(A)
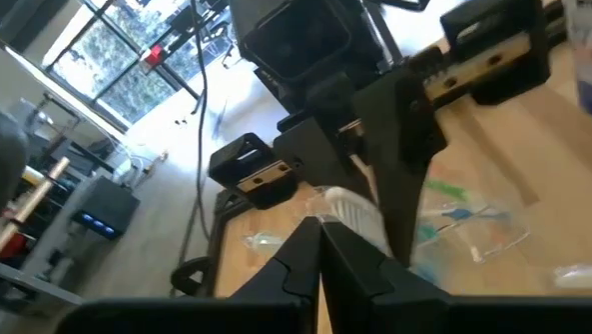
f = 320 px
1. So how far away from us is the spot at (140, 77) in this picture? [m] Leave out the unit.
4.33
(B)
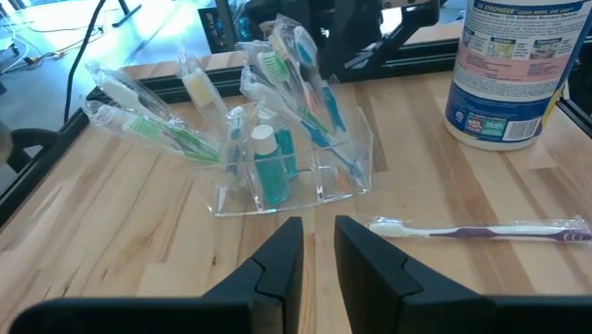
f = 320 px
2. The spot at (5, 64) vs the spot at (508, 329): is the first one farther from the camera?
yes
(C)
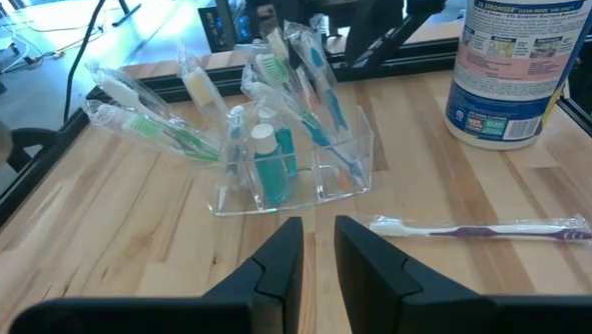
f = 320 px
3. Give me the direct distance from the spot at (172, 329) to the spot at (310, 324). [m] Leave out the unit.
0.26
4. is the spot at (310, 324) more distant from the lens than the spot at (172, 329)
yes
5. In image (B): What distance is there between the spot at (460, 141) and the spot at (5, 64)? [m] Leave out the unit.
4.43
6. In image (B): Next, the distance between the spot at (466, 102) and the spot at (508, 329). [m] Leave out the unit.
0.38
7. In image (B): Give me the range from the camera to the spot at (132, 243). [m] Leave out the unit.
0.35
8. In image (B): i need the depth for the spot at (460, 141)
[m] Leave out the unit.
0.39
